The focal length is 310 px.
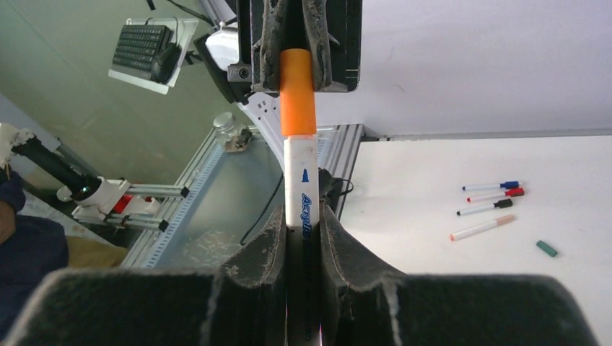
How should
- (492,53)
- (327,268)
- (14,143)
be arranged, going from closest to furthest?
1. (327,268)
2. (492,53)
3. (14,143)

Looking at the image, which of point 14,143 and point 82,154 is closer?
point 14,143

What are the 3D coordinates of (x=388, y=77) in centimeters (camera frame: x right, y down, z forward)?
(19.9, -23.8, 77.3)

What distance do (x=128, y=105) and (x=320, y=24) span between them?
1.89 metres

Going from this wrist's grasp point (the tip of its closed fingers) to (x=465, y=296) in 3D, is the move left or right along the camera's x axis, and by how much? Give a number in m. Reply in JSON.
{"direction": "right", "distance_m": 0.018}

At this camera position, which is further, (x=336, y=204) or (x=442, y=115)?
(x=442, y=115)

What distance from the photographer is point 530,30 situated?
60.2 centimetres

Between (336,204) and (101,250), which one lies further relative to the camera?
(101,250)

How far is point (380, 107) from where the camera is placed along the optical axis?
85.2 cm

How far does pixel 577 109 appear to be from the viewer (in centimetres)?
69.1

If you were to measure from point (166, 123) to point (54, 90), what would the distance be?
0.56m

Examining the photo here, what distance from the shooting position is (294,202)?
107mm

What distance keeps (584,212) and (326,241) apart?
68.5cm

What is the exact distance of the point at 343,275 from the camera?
0.07m

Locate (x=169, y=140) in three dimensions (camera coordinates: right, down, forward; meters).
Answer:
(-0.839, -0.200, 1.878)

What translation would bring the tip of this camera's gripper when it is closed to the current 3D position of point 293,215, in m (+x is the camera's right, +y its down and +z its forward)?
(-0.004, -0.002, -0.041)

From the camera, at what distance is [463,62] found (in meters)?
0.69

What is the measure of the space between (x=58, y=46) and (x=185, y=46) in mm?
1103

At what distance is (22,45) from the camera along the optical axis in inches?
55.01

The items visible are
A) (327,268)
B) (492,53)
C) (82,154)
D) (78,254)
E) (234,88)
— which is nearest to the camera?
(327,268)

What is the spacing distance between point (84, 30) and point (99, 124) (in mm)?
619

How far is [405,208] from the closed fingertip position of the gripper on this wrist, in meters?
0.58

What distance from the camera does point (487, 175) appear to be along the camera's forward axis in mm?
676

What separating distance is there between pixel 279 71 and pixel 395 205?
63.8 centimetres

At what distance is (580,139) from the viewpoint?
0.66 meters

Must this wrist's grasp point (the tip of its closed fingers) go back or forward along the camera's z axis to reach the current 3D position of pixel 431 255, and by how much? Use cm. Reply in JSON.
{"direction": "forward", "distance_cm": 45.1}

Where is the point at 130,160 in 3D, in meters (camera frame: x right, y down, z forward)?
(-1.153, -0.083, 2.001)
